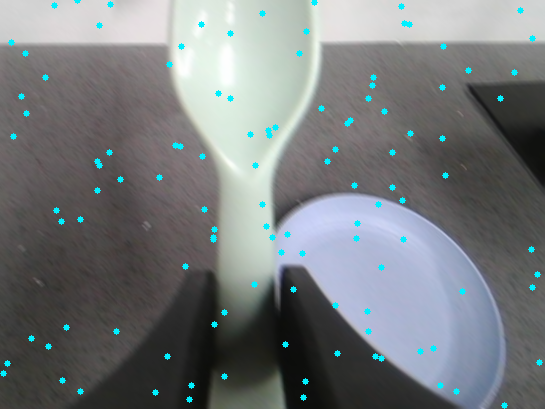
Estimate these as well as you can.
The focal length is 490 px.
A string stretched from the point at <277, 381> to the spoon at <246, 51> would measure 88 millimeters.
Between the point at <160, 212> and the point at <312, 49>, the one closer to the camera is the point at <312, 49>.
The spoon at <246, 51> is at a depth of 132 millimeters.
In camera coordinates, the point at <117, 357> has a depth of 385 millimeters.
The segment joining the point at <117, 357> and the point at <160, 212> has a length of 141 millimeters.
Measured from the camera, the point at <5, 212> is 428 millimeters away.
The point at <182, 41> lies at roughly 131 millimeters from the camera.
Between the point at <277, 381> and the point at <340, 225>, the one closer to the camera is the point at <277, 381>.
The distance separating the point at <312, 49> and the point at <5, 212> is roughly 391 millimeters.
